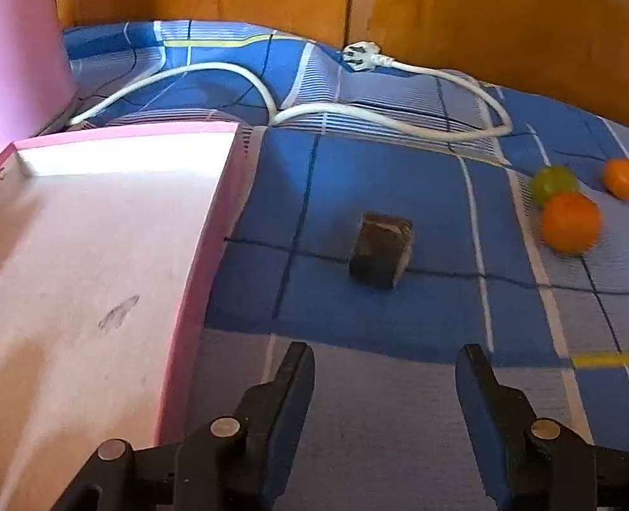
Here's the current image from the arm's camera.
The distance separating the pink tray at pixel (208,213) and the small orange at pixel (624,178) is roughly 29.5 centimeters.
Taking depth into account, the spot at (145,33) and the dark brown chunk at pixel (379,247) are 36.3 centimeters apart.
Checking the dark brown chunk at pixel (379,247) against the spot at (128,104), the one with less depth is the dark brown chunk at pixel (379,247).
The distance from the camera to the spot at (145,33) is 34.4 centimeters.
From the green fruit at pixel (555,182) to the spot at (137,389) it is 25.2 centimeters.
The green fruit at pixel (555,182) lies at roughly 20.9 centimeters from the camera.
The estimated distance from the spot at (367,227) to the spot at (128,104) is 25.6 centimeters.
